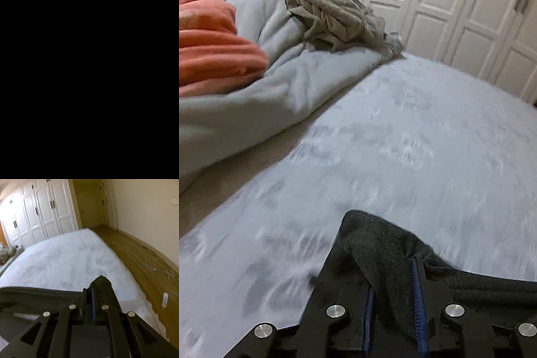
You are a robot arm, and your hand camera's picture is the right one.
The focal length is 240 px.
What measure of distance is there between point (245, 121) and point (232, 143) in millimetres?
40

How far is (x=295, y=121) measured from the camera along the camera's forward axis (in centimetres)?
48.4

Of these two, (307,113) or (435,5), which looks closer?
(307,113)

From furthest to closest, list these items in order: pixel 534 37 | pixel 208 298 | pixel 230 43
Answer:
pixel 534 37
pixel 230 43
pixel 208 298

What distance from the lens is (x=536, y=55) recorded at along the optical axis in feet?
4.42

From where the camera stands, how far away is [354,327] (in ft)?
0.21

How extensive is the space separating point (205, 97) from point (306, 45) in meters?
0.67

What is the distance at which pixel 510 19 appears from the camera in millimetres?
1287

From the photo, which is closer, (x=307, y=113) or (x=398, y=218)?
(x=398, y=218)

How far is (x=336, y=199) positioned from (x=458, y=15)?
1934mm

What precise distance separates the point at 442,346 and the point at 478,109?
89.9 centimetres

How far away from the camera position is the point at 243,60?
1.338 feet

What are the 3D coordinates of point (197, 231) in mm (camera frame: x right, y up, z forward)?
(-233, -65, 279)

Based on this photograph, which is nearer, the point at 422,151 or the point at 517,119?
the point at 422,151

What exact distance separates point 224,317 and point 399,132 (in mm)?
493

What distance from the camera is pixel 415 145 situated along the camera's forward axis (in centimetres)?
51.2

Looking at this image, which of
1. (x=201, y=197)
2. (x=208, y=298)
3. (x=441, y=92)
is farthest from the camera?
(x=441, y=92)

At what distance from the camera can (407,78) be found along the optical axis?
0.88 meters

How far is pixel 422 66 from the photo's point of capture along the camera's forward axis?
3.586ft

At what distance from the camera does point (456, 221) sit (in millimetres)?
363

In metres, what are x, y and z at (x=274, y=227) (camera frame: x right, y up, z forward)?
(-0.115, -0.063, 0.307)

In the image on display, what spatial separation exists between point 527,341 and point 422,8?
2.16 meters

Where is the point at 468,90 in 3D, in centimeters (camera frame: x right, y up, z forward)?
(47.9, 41.4, 94.4)
